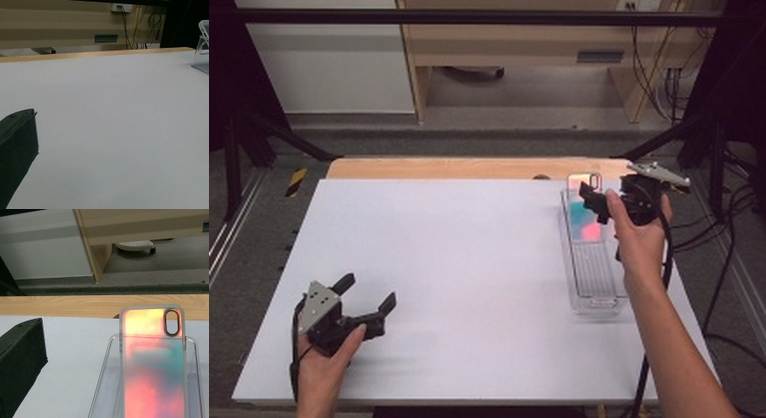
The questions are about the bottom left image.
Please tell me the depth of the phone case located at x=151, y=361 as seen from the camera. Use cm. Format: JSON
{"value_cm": 20.8}
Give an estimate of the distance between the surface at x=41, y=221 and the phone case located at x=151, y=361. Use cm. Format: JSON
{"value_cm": 142.9}
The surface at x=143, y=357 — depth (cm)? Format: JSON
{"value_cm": 21.2}
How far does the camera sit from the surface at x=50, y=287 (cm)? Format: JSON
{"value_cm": 171.0}
